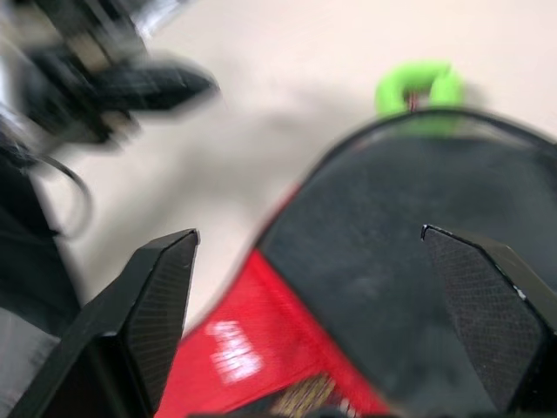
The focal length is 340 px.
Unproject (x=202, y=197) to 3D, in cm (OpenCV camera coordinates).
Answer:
(-6.5, -1.0, 30.7)

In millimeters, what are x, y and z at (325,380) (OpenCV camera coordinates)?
(25, 86, 169)

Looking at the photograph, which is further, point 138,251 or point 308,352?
point 308,352

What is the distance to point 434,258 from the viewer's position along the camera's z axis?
0.331 ft

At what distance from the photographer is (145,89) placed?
188 mm

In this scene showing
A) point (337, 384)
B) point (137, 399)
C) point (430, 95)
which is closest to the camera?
point (137, 399)

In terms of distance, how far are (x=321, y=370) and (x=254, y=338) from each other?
4.3 centimetres

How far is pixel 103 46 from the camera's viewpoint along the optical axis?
19.3 centimetres

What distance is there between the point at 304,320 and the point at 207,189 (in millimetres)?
167

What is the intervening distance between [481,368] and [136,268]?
81mm

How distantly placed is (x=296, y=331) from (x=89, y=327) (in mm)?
142

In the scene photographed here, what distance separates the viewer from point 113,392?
2.40 inches

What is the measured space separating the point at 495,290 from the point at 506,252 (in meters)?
0.012

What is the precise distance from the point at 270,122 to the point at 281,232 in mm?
150

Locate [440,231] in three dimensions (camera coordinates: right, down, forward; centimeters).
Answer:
(4.8, 0.7, 9.8)

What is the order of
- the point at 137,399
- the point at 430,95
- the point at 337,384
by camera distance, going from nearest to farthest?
the point at 137,399, the point at 337,384, the point at 430,95

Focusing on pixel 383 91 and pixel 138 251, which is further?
pixel 383 91

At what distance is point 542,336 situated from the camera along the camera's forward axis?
0.192ft

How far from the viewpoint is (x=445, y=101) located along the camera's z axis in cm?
23.0

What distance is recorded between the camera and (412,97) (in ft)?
0.840

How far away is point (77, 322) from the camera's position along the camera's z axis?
6.1 cm

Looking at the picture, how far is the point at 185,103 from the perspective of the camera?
19.4 centimetres

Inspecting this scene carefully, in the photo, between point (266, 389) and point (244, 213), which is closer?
point (266, 389)
